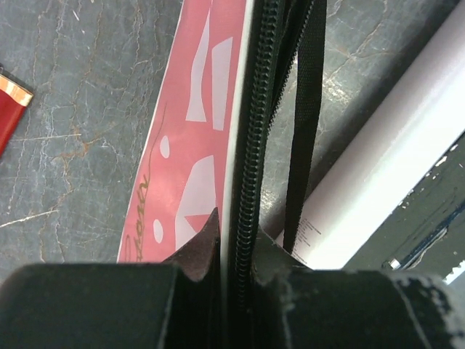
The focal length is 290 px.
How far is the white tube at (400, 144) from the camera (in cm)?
23.4
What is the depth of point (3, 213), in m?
0.298
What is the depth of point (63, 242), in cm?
31.1
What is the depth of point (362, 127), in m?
0.257
